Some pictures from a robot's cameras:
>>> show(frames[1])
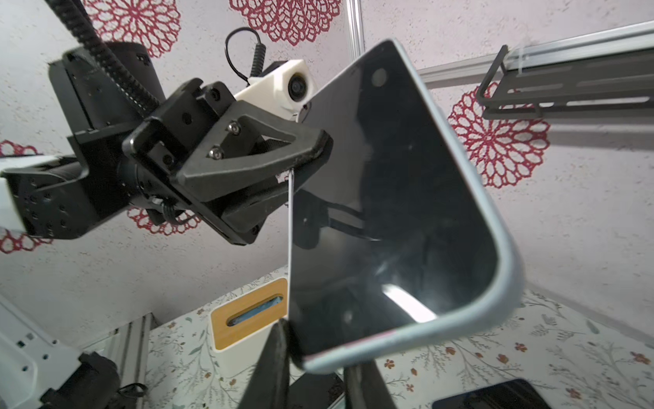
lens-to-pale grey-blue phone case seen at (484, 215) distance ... 74mm
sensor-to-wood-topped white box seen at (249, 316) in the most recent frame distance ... 524mm
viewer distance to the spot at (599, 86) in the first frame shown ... 358mm
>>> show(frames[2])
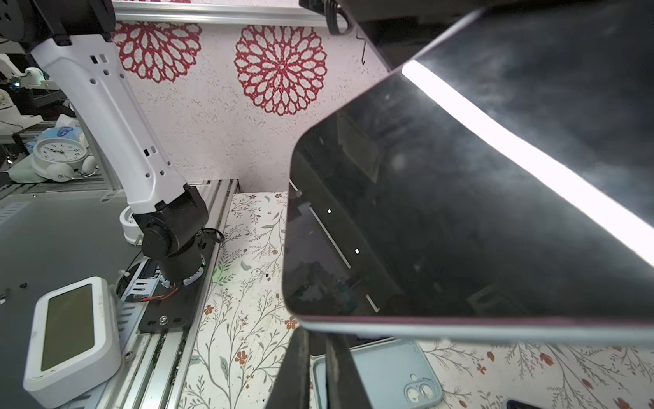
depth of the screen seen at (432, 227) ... 60mm
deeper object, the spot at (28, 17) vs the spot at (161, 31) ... The spot at (161, 31)
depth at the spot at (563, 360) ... 376mm
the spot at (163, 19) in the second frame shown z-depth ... 491mm
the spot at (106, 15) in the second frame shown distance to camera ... 269mm
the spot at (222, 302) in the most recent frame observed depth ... 416mm
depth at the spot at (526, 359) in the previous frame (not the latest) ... 430mm
